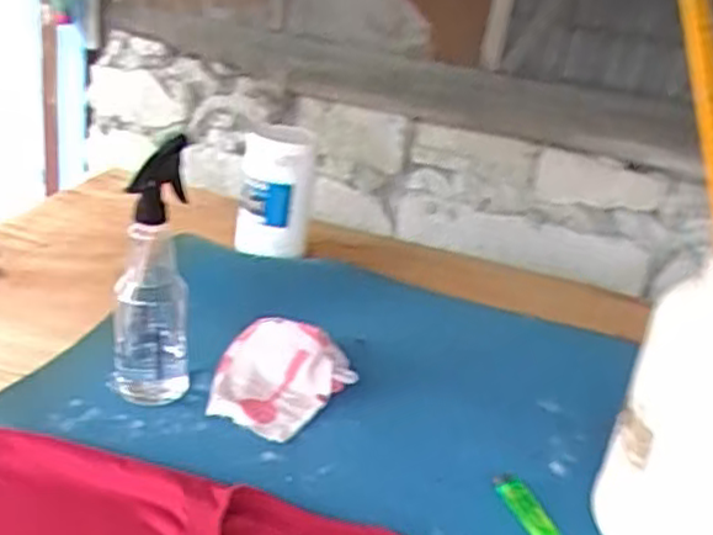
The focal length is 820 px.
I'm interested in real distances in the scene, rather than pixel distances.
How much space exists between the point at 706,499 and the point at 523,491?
15.3 cm

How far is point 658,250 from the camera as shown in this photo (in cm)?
122.4

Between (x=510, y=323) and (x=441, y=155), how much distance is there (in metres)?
0.42

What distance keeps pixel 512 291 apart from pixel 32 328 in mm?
689

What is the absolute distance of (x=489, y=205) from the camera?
51.64 inches

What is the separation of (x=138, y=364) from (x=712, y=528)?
1.715 feet

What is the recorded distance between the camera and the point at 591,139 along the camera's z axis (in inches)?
52.00

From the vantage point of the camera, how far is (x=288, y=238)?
110.2 centimetres

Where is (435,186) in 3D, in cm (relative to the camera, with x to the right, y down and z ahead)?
(12.9, -13.2, 135.1)

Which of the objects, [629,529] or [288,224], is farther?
[288,224]

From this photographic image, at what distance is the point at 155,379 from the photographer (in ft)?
2.64

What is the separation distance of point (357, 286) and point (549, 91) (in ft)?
1.76

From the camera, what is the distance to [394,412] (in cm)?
81.6

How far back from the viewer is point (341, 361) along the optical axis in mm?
842

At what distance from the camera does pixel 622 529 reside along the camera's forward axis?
66.1 cm

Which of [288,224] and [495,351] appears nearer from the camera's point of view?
[495,351]

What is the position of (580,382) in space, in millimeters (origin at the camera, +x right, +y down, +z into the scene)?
(241, 124, 894)

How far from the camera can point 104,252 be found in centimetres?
105.1

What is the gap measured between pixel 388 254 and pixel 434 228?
17.9cm

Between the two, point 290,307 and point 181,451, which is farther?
point 290,307

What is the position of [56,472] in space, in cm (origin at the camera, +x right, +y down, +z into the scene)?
(-24.7, 16.9, 66.9)

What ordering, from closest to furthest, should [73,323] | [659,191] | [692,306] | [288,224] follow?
1. [692,306]
2. [73,323]
3. [288,224]
4. [659,191]

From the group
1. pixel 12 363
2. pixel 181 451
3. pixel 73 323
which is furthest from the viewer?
pixel 73 323
